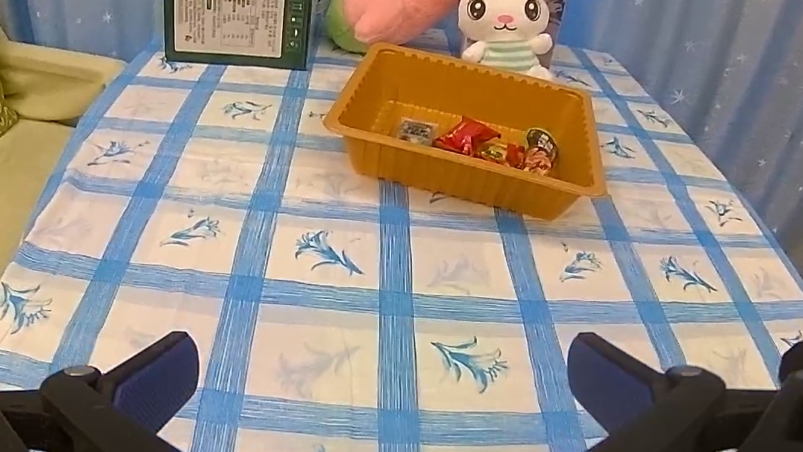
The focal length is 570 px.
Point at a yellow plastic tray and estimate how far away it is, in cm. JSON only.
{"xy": [396, 84], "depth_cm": 69.0}
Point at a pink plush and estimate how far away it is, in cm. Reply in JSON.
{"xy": [380, 2], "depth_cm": 76.1}
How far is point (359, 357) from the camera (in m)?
0.401
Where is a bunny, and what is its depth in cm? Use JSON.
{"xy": [502, 16], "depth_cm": 70.6}
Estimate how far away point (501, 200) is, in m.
0.555
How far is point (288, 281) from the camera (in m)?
0.451
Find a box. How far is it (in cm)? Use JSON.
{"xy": [240, 2], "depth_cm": 69.7}
